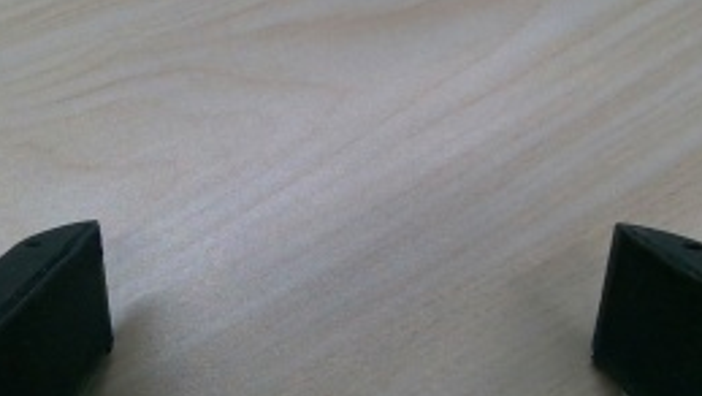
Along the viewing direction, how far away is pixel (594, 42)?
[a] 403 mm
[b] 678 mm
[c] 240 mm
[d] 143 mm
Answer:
d
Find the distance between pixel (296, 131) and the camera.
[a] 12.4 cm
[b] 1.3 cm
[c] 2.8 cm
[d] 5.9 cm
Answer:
a
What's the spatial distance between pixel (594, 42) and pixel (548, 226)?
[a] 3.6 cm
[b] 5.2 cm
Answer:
b
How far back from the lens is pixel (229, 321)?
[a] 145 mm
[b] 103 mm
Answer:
b
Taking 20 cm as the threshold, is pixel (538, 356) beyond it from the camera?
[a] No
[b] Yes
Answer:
a
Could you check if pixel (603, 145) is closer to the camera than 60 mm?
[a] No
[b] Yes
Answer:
a
